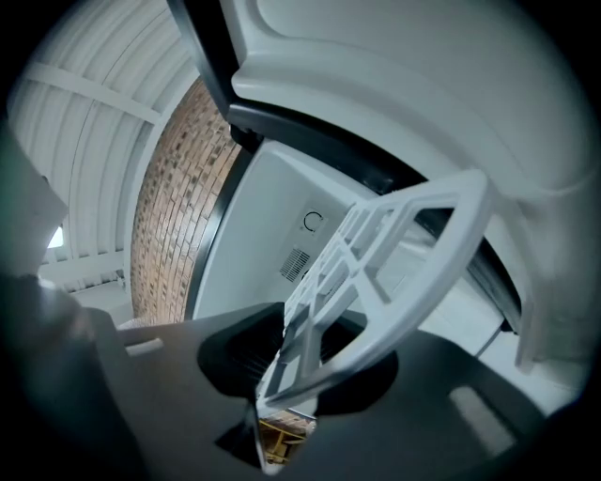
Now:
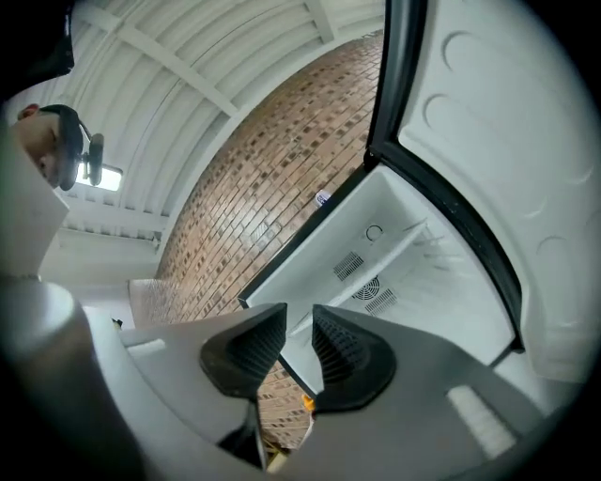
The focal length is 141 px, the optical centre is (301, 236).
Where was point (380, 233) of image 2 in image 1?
[320, 220]
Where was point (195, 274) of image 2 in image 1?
[165, 303]
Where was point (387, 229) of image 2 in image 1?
[327, 214]
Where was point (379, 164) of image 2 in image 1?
[265, 141]
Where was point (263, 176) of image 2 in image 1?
[193, 181]
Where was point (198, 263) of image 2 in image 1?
[163, 291]
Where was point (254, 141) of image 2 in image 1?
[178, 145]
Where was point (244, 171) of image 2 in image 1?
[175, 181]
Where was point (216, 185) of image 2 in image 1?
[153, 204]
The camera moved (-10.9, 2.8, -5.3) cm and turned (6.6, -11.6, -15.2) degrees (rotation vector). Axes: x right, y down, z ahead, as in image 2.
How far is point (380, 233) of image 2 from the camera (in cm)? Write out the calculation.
In image 1: (320, 220)
Lens distortion: too large to triangulate
Depth by eye: about 36.8 cm
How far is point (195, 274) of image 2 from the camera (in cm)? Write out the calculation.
In image 1: (165, 303)
Lens distortion: too large to triangulate
Depth by eye: about 93.2 cm
